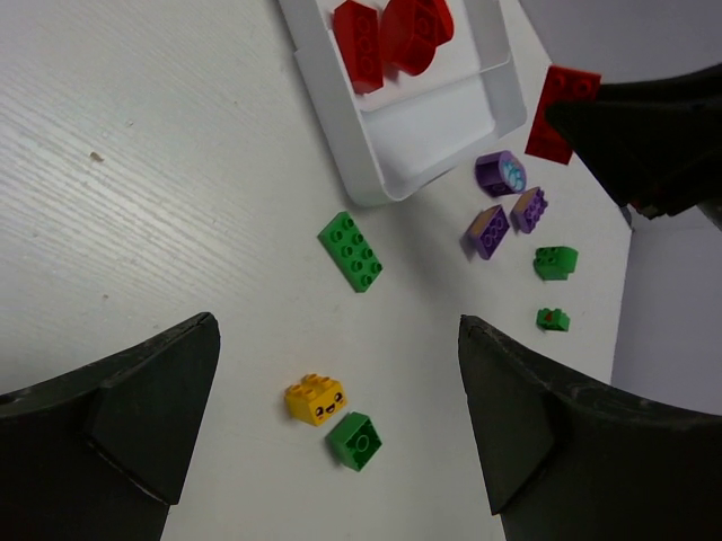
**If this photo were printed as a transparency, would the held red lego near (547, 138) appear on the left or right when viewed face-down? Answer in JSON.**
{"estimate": "left"}

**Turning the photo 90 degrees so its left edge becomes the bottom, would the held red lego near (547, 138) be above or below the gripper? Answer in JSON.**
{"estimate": "above"}

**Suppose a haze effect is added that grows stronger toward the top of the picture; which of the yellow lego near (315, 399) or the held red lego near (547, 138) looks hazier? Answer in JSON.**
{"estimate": "the held red lego"}

